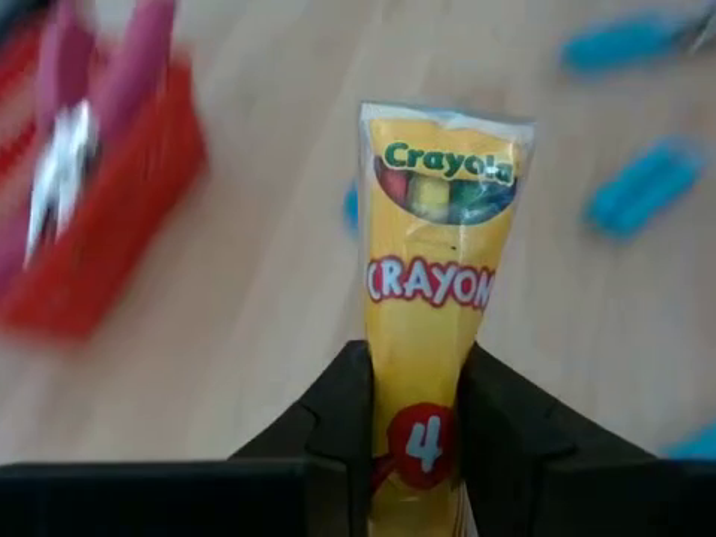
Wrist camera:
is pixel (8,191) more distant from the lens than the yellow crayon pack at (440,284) yes
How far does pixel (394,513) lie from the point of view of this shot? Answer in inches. about 3.4 inches
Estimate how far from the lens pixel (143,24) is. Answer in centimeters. about 21.0 centimeters
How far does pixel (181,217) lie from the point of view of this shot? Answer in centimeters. about 25.2 centimeters
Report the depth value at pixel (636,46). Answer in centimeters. about 24.1 centimeters
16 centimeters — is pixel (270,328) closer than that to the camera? no
